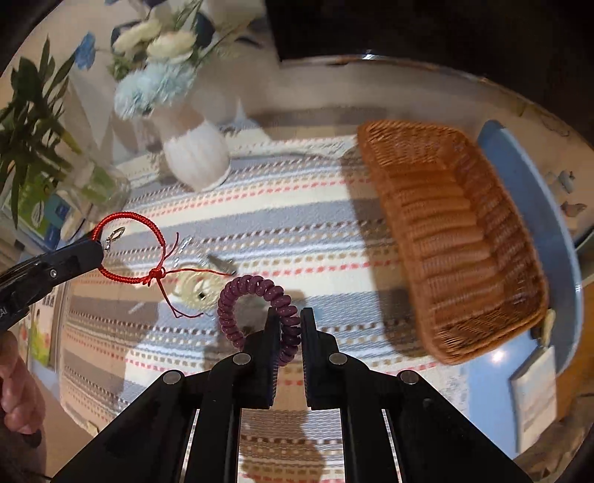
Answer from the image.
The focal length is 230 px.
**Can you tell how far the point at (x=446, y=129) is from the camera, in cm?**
Around 24 cm.

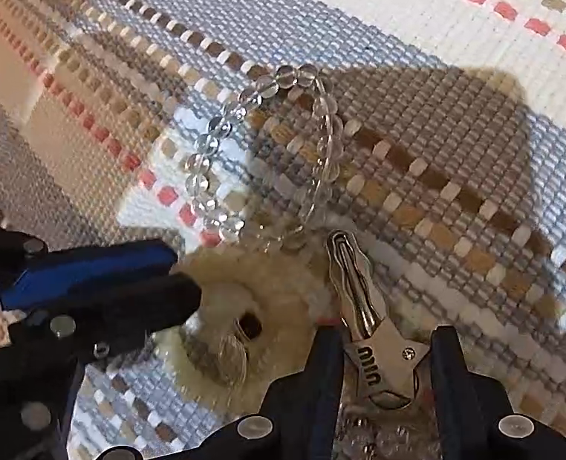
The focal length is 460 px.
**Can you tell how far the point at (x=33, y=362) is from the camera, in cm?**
Around 9 cm.

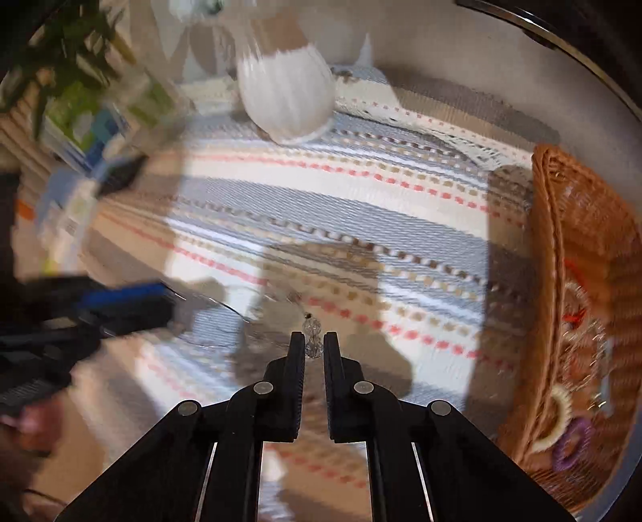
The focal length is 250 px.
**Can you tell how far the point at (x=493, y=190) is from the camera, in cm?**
Around 18 cm.

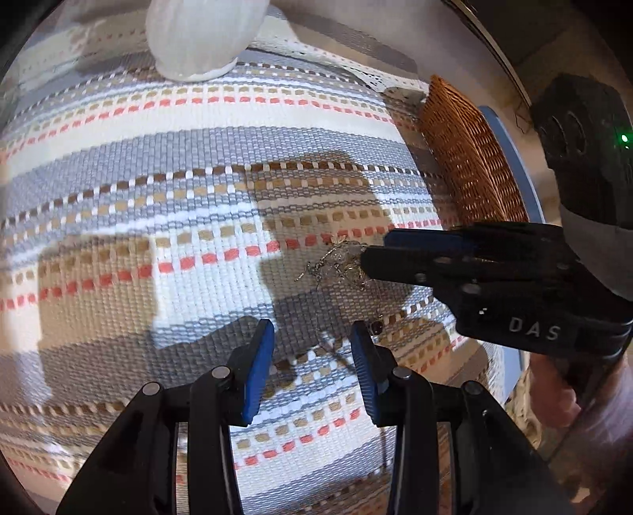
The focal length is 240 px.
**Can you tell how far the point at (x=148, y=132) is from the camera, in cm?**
Around 12 cm.

